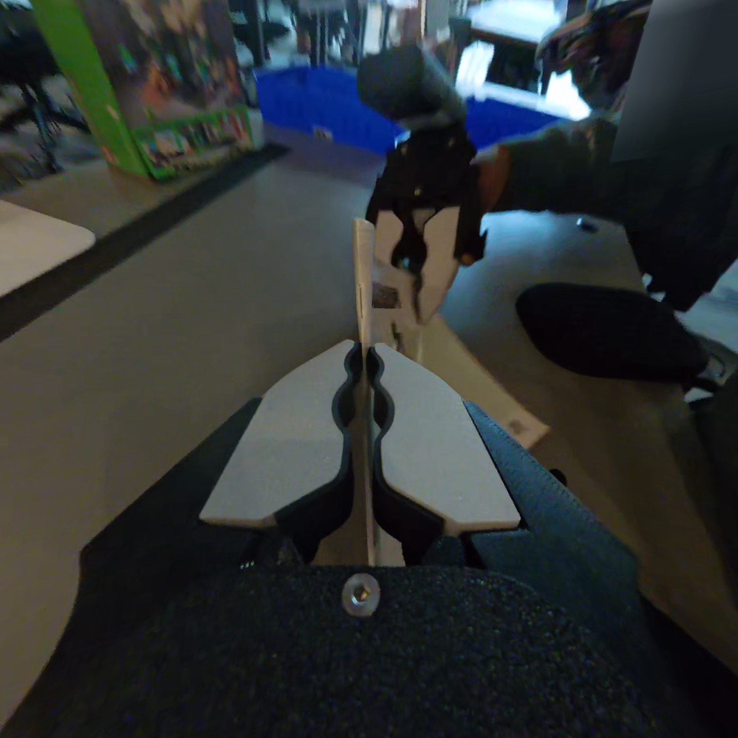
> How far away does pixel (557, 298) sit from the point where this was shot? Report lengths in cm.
It's 35.6 cm away.
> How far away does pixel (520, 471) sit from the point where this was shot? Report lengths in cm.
It's 7.4 cm away.
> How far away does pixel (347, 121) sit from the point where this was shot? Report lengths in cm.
It's 59.5 cm away.
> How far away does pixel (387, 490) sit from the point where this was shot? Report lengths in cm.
It's 7.0 cm away.
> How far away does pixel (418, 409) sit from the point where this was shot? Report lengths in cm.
It's 9.2 cm away.
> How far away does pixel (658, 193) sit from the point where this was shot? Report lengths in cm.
It's 31.5 cm away.
